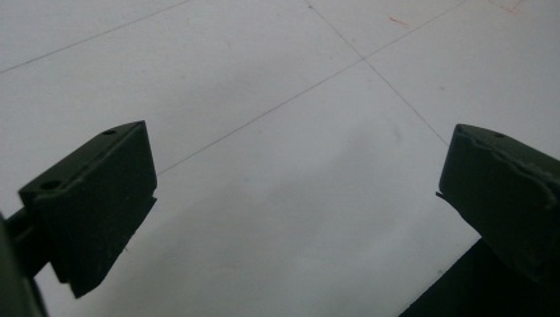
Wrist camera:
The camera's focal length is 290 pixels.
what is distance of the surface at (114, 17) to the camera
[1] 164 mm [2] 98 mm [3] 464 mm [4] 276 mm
1
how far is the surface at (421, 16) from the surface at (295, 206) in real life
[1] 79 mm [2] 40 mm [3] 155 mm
3
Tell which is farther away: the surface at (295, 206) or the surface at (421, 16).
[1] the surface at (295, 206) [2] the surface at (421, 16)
2
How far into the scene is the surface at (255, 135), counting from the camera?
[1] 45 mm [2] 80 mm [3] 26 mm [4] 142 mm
4
